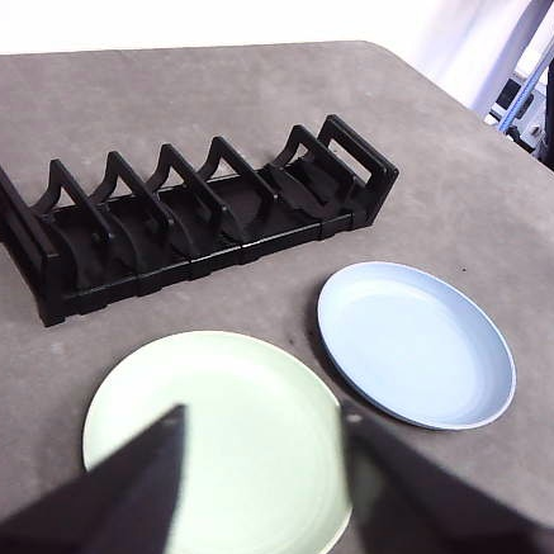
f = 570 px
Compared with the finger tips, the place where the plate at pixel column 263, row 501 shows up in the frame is lower.
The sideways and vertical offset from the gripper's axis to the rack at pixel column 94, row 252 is 15 cm left and 6 cm down.
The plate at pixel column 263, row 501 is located 30 cm from the end effector's fingertips.
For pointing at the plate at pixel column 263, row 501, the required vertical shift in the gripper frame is down.
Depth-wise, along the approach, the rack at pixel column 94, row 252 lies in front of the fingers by 36 cm.
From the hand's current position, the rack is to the left.
